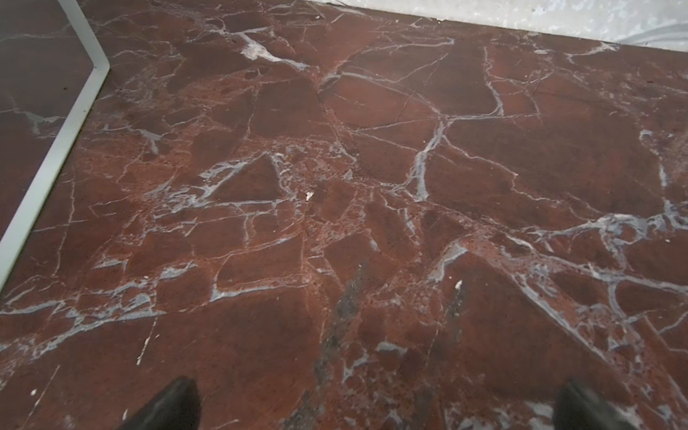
What's the range from the camera to the shelf leg seen at (39,192)?
[a] 23.4 centimeters [b] 10.8 centimeters
a
What distance is the spot at (685,158) from the camera at?
[a] 24.1 centimeters [b] 14.3 centimeters
a
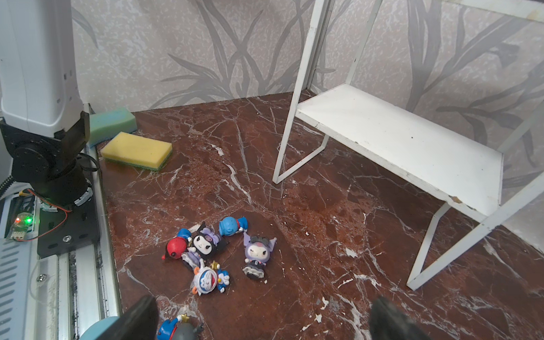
What's the range from the camera to the spot at (200,40)?
[a] 18.3 centimeters [b] 121.3 centimeters [c] 34.4 centimeters [d] 64.6 centimeters
d
What distance is the marble floor seen at (331,233) from the camera at?
[a] 69.6 centimeters [b] 42.2 centimeters [c] 15.5 centimeters [d] 25.5 centimeters
b
